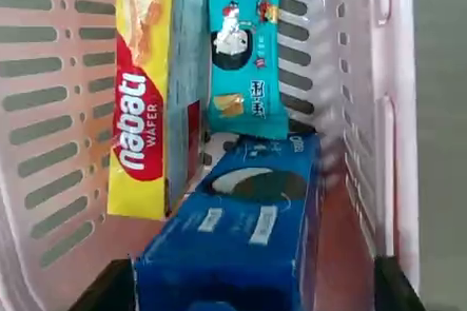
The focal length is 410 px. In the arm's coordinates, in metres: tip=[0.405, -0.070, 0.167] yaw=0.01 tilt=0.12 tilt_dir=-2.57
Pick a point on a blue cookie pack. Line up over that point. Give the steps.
Blue cookie pack: at (242, 254)
Going straight down, the gripper lands at: (258, 260)
Offset right in the picture ≈ -0.004 m
Offset up in the picture ≈ 0.007 m
Picture right, in the arm's axes = (cos(yaw), sin(yaw)) = (cos(0.01), sin(0.01)) = (1.000, 0.010)
Picture up, in the arm's axes = (-sin(yaw), cos(yaw)) = (-0.010, 1.000)
Move = offset right × picture right + offset up × picture up = -0.004 × (1.000, 0.010) + 0.007 × (-0.010, 1.000) = (-0.004, 0.007) m
Target = tip + move = (0.405, -0.070) + (-0.004, 0.007) = (0.401, -0.063) m
Length of the move = √((-0.004)² + 0.007²) = 0.008 m
Already lined up (within 0.02 m)? 0.008 < 0.02, so yes
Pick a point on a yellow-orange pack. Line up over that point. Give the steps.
Yellow-orange pack: at (151, 42)
Going straight down, the gripper lands at: (258, 260)
Offset right in the picture ≈ -0.065 m
Offset up in the picture ≈ 0.083 m
Picture right, in the arm's axes = (cos(yaw), sin(yaw)) = (cos(0.01), sin(0.01)) = (1.000, 0.010)
Picture up, in the arm's axes = (-sin(yaw), cos(yaw)) = (-0.010, 1.000)
Move = offset right × picture right + offset up × picture up = -0.065 × (1.000, 0.010) + 0.083 × (-0.010, 1.000) = (-0.066, 0.082) m
Target = tip + move = (0.405, -0.070) + (-0.066, 0.082) = (0.339, 0.012) m
Length of the move = √((-0.066)² + 0.082²) = 0.105 m
Already lined up (within 0.02 m)? 0.105 ≥ 0.02, so no
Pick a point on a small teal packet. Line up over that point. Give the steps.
Small teal packet: at (246, 42)
Going straight down, the gripper lands at: (258, 260)
Offset right in the picture ≈ -0.026 m
Offset up in the picture ≈ 0.082 m
Picture right, in the arm's axes = (cos(yaw), sin(yaw)) = (cos(0.01), sin(0.01)) = (1.000, 0.010)
Picture up, in the arm's axes = (-sin(yaw), cos(yaw)) = (-0.010, 1.000)
Move = offset right × picture right + offset up × picture up = -0.026 × (1.000, 0.010) + 0.082 × (-0.010, 1.000) = (-0.027, 0.082) m
Target = tip + move = (0.405, -0.070) + (-0.027, 0.082) = (0.378, 0.012) m
Length of the move = √((-0.027)² + 0.082²) = 0.086 m
Already lined up (within 0.02 m)? 0.086 ≥ 0.02, so no
